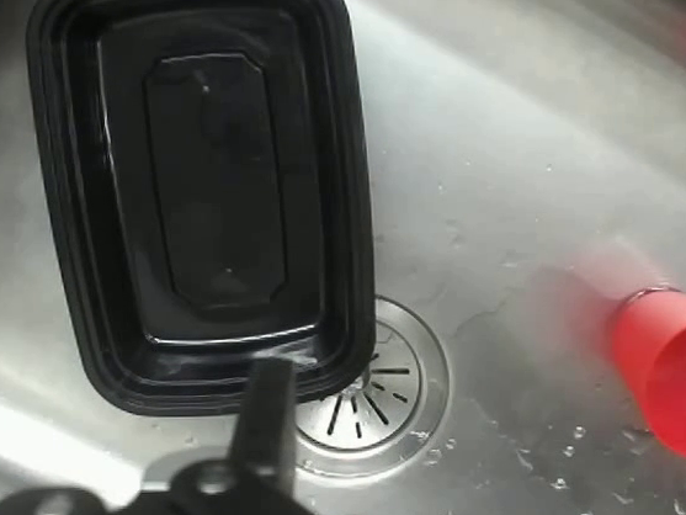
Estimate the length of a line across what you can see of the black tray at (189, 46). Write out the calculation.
Physical size ≈ 15.3 cm
Edge pixels: (49, 204), (365, 161)
Size in pixels = sqrt((365 - 49)^2 + (204 - 161)^2) = 319 px
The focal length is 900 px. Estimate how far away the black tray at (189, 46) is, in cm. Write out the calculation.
Depth = focal length * physical size / size in pixels = 900 * 15.3 / 319 = 43.2 cm
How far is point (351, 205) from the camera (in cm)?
45.1
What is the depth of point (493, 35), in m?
0.468
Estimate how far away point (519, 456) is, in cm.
54.7
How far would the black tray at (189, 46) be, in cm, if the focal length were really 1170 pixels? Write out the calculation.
Depth = focal length * physical size / size in pixels = 1170 * 15.3 / 319 = 56.1 cm
